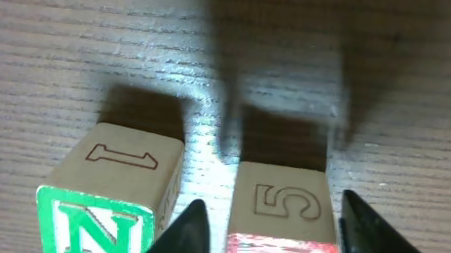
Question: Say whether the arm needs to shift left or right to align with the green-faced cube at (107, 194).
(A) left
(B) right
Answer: (A) left

